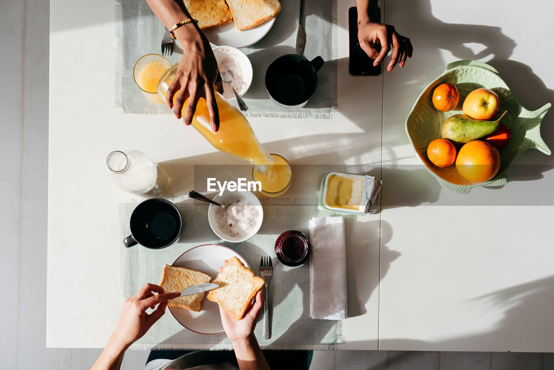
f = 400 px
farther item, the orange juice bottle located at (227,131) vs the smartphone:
The smartphone
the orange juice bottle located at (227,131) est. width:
8.3cm
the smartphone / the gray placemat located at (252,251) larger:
The gray placemat
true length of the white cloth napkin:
22.4cm
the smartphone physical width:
6.7cm
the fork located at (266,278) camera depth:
88.8cm
